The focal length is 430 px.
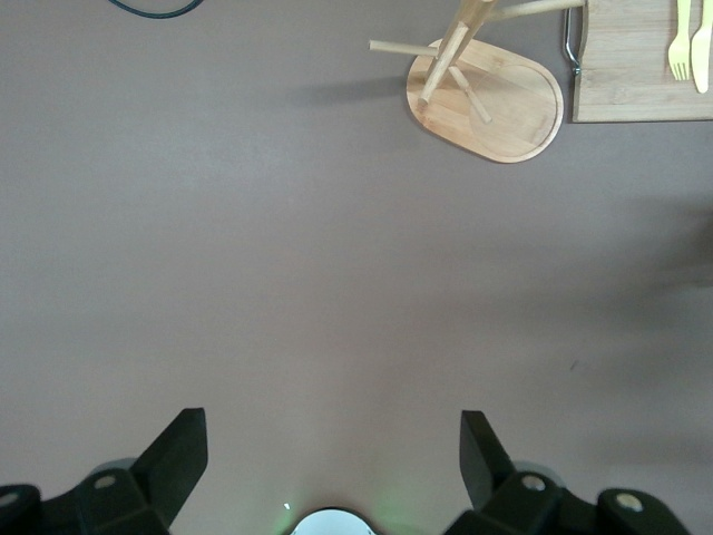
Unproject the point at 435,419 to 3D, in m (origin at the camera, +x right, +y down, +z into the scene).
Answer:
(0.119, 0.234, 0.684)

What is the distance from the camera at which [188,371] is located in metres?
0.680

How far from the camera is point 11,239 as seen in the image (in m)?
0.646

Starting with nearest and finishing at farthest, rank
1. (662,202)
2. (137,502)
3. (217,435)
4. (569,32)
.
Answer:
(137,502), (569,32), (662,202), (217,435)

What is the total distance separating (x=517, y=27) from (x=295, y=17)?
0.299 m

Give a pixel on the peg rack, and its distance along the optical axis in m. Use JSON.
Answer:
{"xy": [490, 85], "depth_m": 0.581}

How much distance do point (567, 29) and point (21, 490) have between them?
0.699 meters

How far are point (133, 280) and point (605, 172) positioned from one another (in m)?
0.712

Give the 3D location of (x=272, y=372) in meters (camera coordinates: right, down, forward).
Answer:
(-0.137, 0.157, 0.676)

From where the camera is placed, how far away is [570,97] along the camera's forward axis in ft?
1.925

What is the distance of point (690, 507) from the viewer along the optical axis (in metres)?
0.702

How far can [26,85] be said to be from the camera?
60.4cm

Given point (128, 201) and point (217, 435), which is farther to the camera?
point (217, 435)

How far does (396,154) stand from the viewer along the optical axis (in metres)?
0.610

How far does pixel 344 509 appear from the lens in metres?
0.720

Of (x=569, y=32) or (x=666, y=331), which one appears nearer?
(x=569, y=32)

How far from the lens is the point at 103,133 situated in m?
0.614

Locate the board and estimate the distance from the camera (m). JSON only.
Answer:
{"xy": [641, 61], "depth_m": 0.563}

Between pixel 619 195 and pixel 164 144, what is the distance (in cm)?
65.6
